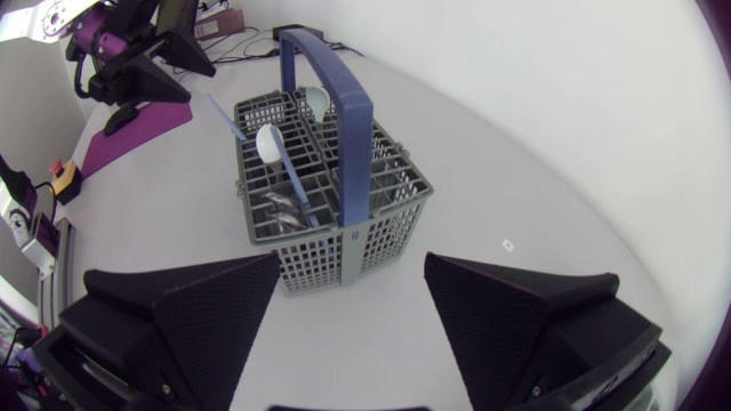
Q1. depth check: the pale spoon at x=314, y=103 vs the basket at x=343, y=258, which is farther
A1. the pale spoon

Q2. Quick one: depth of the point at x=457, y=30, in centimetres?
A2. approximately 49.2 cm

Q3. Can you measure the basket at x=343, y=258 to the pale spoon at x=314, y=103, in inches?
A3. approximately 6.6 in

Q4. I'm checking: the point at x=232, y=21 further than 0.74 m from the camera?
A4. yes

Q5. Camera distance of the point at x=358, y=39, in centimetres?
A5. approximately 78.4 cm

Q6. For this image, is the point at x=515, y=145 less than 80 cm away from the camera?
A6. yes

